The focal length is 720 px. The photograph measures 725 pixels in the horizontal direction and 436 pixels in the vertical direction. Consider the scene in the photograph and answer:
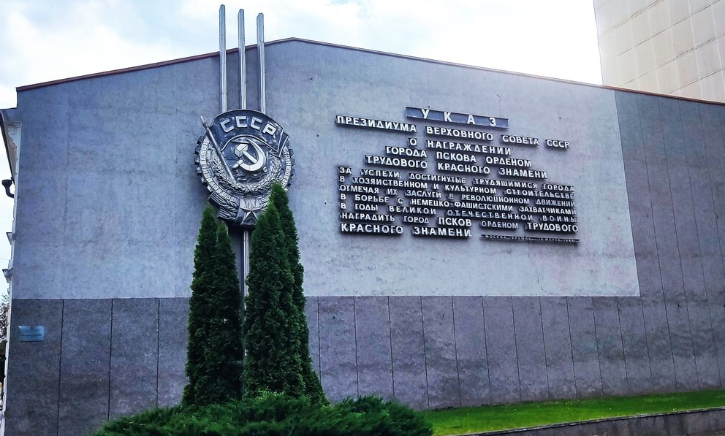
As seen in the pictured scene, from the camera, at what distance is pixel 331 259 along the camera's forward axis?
53.1ft

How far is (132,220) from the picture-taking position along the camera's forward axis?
48.5 feet

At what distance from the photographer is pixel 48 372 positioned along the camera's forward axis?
1354cm

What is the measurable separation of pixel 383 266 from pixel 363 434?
858 centimetres

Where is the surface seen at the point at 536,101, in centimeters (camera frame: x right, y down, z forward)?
(473, -316, 1963)

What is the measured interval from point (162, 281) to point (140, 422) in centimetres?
661

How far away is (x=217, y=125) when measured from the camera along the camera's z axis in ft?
50.8

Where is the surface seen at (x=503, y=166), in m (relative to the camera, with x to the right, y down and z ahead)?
(3.61, -1.31, 18.54)

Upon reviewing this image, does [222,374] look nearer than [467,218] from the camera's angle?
Yes

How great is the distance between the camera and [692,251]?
20420mm

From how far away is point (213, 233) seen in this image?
33.1 ft

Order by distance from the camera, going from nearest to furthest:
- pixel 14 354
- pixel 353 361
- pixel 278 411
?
pixel 278 411, pixel 14 354, pixel 353 361

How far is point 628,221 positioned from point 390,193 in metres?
7.18

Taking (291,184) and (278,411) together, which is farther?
(291,184)

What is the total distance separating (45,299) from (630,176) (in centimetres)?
1519

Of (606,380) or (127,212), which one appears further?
(606,380)

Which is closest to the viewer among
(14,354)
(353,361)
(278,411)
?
(278,411)

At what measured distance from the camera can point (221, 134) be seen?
15.5 meters

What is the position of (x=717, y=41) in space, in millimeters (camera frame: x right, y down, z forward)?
(13255, -6580, 27037)

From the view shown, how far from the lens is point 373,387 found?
52.1 feet

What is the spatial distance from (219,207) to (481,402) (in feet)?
24.8

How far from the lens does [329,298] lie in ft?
52.4

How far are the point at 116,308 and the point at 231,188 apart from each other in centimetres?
338
